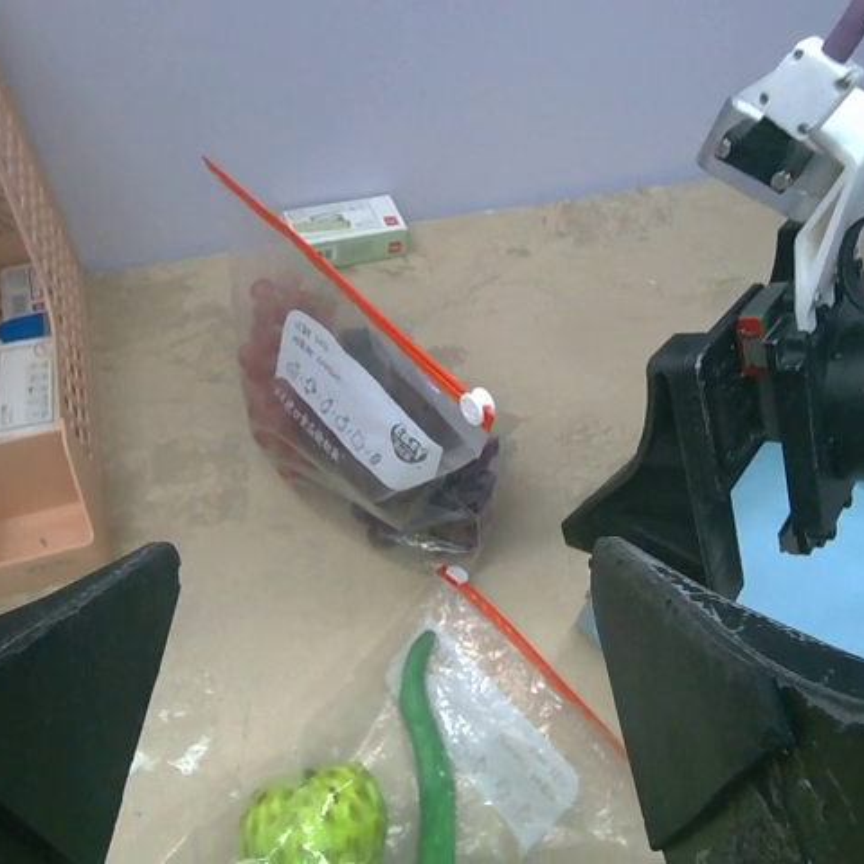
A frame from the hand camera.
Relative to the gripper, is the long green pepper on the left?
No

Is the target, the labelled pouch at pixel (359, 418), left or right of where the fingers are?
Left

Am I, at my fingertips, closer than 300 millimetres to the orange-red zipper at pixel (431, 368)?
Yes

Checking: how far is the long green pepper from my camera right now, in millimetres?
423 millimetres

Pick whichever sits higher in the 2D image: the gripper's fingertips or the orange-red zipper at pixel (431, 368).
The orange-red zipper at pixel (431, 368)

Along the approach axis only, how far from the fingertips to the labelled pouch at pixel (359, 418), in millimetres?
190 millimetres

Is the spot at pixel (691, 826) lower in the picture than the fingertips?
Yes

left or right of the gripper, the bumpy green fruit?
Left

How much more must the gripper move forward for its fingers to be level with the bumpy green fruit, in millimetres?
13 millimetres

